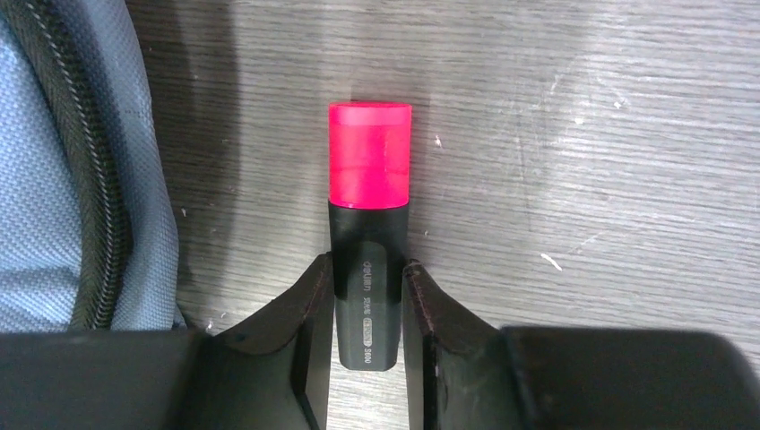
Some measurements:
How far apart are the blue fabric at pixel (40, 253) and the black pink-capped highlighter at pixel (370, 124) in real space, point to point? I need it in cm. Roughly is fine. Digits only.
11
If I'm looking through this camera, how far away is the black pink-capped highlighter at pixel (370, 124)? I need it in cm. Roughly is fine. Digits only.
12
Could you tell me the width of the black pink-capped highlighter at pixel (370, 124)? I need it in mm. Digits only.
26
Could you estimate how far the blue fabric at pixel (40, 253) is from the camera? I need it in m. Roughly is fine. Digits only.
0.12
